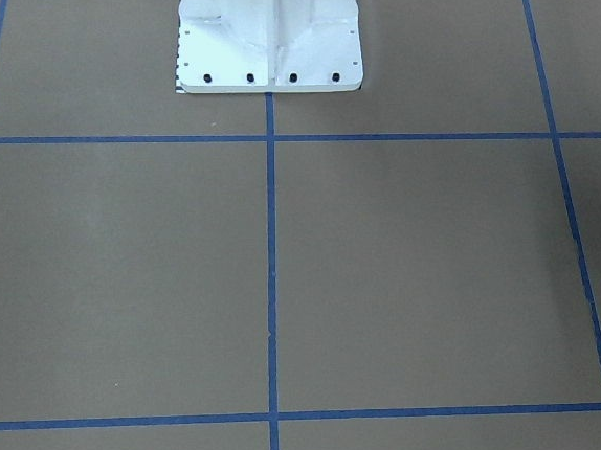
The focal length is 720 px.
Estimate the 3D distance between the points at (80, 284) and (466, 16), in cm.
71.1
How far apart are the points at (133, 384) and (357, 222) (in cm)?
35.4
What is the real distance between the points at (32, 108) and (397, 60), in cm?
52.4
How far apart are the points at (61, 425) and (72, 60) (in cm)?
54.4
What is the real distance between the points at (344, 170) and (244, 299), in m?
0.236
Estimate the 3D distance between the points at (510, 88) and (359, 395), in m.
0.533
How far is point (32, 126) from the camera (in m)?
0.986
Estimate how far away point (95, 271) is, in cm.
89.8
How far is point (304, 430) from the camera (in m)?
0.830
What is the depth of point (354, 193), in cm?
97.0
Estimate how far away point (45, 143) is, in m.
0.974
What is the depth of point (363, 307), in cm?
89.8
